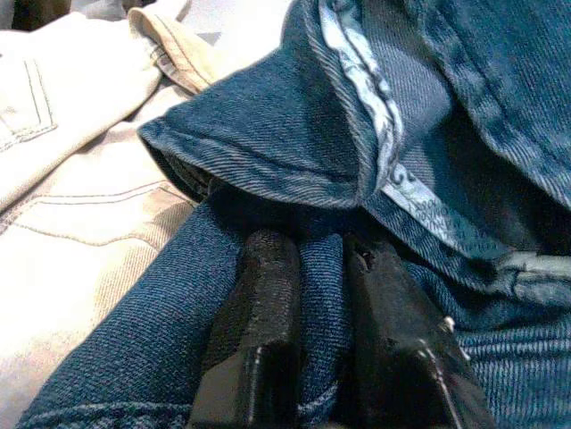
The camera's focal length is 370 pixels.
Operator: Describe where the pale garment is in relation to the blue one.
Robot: The pale garment is next to the blue one, to its left.
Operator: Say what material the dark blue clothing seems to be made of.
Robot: The dark blue clothing seems to be made of denim.
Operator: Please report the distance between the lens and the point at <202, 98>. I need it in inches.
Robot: Around 3.6 inches.
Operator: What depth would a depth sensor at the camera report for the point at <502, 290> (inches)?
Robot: Around 3.3 inches.
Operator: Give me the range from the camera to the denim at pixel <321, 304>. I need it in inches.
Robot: Around 3.2 inches.
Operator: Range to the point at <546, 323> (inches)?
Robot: Around 3.1 inches.
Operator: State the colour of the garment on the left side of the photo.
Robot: The garment on the left is a pale cream or beige.
